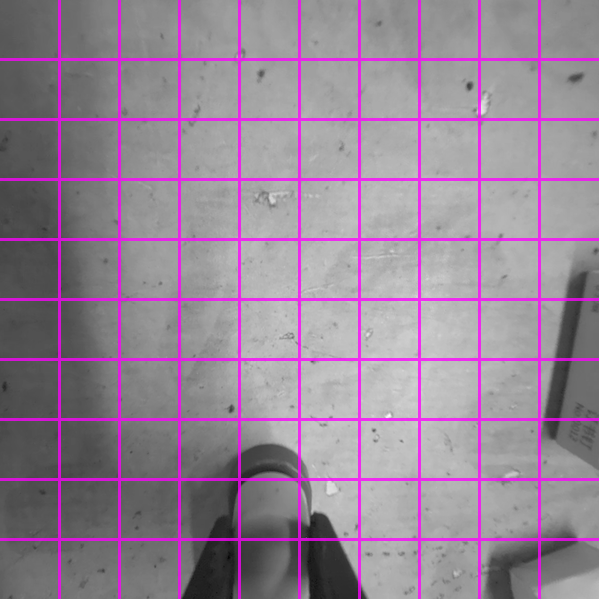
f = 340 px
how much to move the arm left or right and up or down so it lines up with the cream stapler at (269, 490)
Correction is 0.1 centimetres right and 0.8 centimetres up.
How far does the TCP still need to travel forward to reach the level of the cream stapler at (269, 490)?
Close to 0.5 centimetres.
